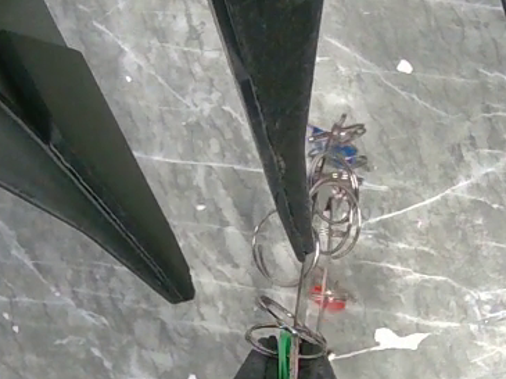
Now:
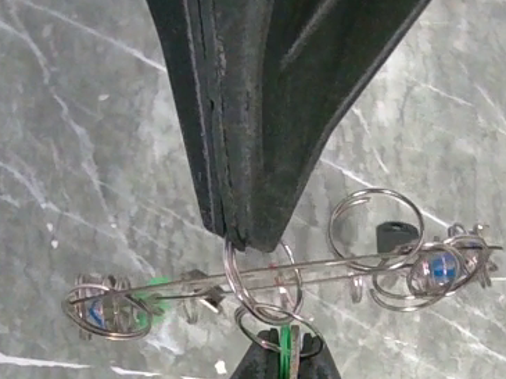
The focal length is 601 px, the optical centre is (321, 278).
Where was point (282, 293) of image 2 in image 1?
[220, 296]
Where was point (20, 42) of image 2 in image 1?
out of view
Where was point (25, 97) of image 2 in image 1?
out of view
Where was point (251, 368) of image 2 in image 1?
on the gripper
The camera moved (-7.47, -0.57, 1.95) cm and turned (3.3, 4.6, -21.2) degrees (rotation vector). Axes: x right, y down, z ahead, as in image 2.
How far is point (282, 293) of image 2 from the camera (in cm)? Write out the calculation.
In image 1: (220, 296)
Lens distortion: small
With the camera's turn undone = (220, 296) rotated by (-3.3, -4.6, 21.2) degrees = (164, 283)
Disparity in x = 164 - 282 = -118 px
Pixels from centre = 164 - 321 = -157 px
Depth = (focal length × move right - pixels from centre × move ahead) / disparity = (601 × (-7.47) - (-157) × 1.95) / (-118) = (-4489.47 - (-306.15)) / (-118) = -4183.32 / (-118) = 35.5 cm
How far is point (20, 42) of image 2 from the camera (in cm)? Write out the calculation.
In image 1: out of view, so can't triangulate
Depth by eye ≈ 36.3 cm
